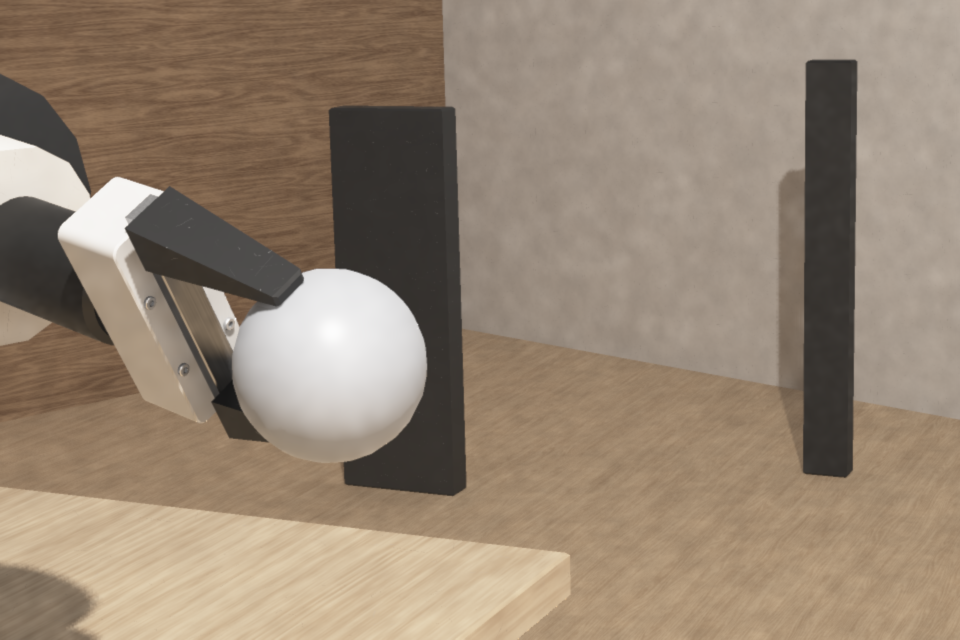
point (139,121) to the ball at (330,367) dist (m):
3.75
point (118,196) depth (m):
0.68
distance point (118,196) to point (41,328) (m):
0.12
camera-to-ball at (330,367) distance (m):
0.62
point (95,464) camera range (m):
3.75
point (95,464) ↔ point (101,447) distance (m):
0.13
